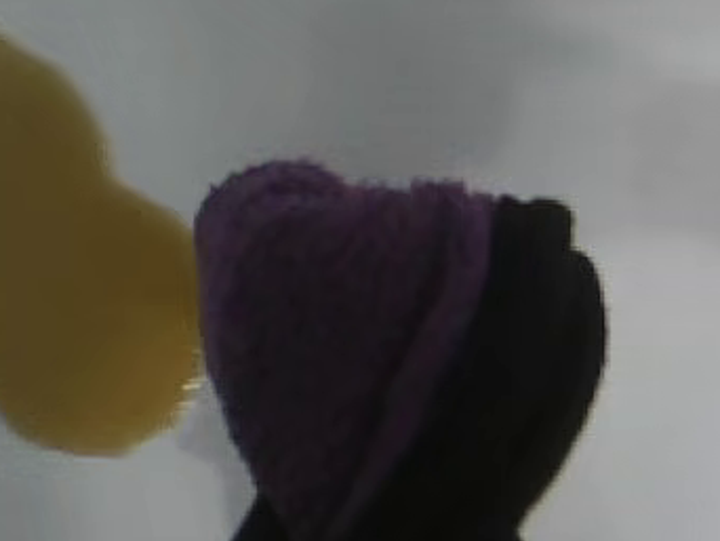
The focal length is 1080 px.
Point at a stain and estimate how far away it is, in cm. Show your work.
Position in the image: (60, 310)
Edges: (53, 65), (65, 450)
Span in the image = sqrt((65 - 53)**2 + (450 - 65)**2) = 385 px
Physical span ~ 7.2 cm
Depth = focal length * physical span / span in the image = 1080 * 7.2 / 385 = 20.2 cm
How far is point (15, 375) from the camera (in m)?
0.205
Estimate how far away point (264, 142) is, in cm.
18.5
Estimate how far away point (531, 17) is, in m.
0.172
